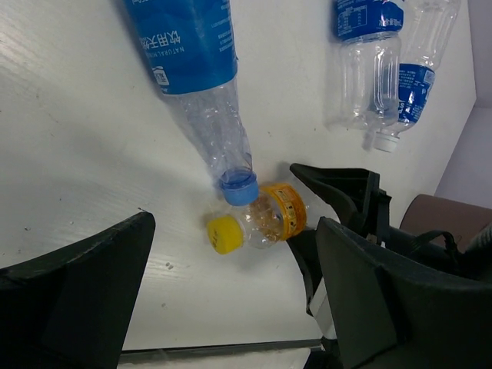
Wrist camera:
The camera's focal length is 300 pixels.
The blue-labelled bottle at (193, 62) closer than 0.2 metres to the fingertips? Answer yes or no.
Yes

